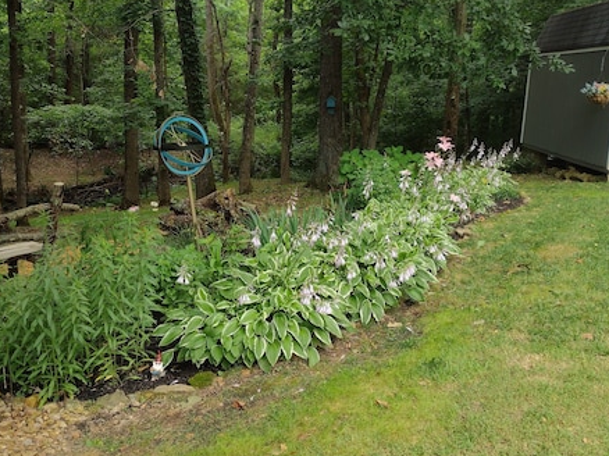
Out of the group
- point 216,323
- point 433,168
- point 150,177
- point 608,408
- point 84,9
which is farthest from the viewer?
point 150,177

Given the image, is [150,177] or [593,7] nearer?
[593,7]

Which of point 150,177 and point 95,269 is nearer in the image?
point 95,269

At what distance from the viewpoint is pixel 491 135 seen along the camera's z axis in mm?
16031

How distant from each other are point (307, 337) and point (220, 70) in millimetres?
12127

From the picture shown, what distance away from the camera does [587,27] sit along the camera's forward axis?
10.5 meters

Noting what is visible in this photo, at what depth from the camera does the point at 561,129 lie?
37.1ft

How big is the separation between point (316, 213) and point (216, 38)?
12653mm

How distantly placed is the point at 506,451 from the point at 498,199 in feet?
17.7

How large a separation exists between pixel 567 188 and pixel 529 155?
13.2 ft

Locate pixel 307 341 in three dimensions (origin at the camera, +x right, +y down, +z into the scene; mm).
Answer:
(21, 779, 4008)

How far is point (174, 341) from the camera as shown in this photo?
4.01 metres

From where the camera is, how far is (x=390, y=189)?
6.31 metres

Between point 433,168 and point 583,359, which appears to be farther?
point 433,168

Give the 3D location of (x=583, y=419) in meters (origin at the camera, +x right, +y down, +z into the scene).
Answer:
(1.44, 0.98, 3.07)

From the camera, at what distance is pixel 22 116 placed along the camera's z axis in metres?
9.93

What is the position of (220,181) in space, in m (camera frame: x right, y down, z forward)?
(-2.27, -1.26, 15.34)

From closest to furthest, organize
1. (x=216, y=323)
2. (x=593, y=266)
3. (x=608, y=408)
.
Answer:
(x=608, y=408), (x=216, y=323), (x=593, y=266)

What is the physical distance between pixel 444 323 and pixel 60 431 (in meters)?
2.72

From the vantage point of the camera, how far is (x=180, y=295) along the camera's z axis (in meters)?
4.19

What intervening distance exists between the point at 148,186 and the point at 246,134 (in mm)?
5034

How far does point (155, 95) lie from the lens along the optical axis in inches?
450

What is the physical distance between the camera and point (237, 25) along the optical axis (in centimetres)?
2011
